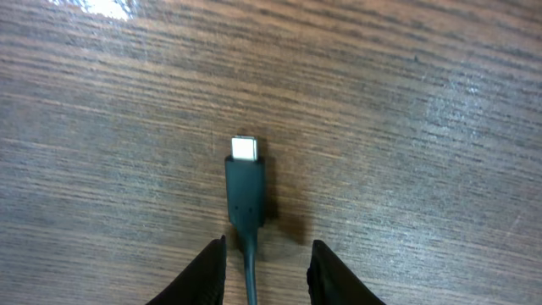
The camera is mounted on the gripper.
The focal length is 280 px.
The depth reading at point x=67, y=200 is nine centimetres.
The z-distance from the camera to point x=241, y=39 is seven centimetres.
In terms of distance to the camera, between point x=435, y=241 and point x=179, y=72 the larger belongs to point x=435, y=241.
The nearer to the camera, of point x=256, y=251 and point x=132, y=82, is point x=132, y=82.
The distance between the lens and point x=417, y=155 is nine centimetres.
